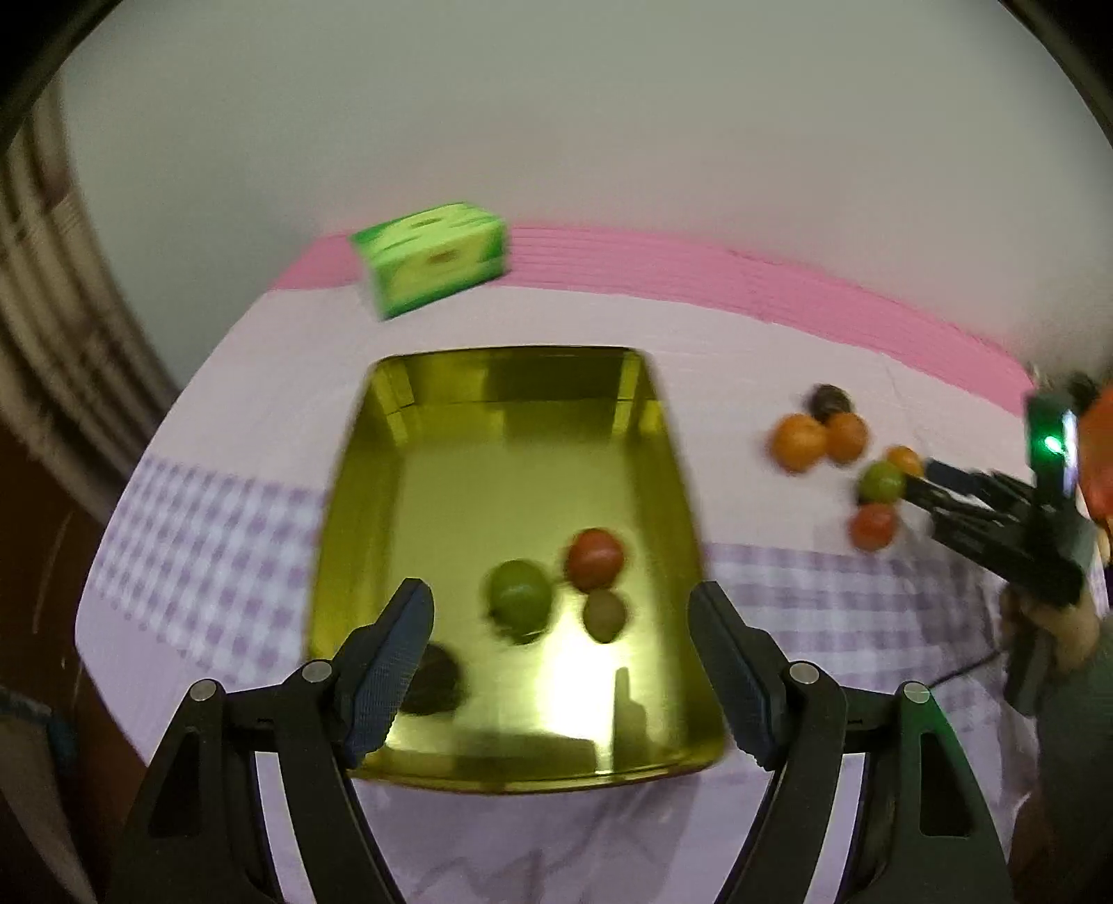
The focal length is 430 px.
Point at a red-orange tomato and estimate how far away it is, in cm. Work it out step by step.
Position in the image: (597, 557)
Endpoints: (578, 590), (609, 532)
Size in the image = sqrt((609 - 578)^2 + (590 - 532)^2) = 66 px
Actual size: about 3.3 cm
Depth = focal length * actual size / size in the image = 430 * 3.3 / 66 = 21.5 cm
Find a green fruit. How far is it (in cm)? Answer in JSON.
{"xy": [883, 481], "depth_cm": 23.3}
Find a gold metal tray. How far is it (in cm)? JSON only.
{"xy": [477, 459], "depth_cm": 26.5}
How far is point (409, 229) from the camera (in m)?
0.332
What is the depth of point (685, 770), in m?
0.130
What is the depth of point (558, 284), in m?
0.387
